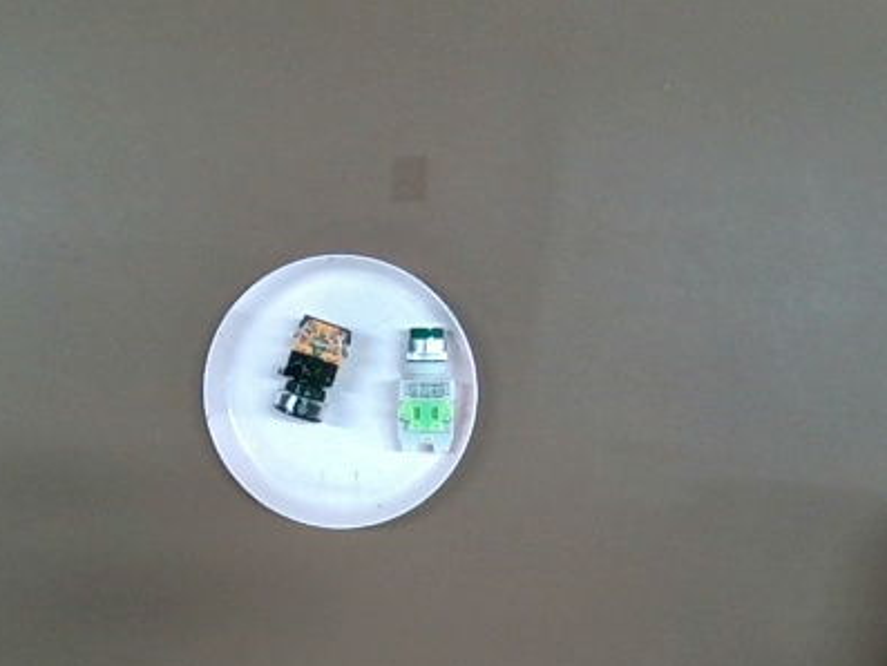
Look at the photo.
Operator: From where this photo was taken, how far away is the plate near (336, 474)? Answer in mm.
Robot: The depth is 603 millimeters.
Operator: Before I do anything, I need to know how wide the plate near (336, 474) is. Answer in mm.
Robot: Approximately 186 millimeters.
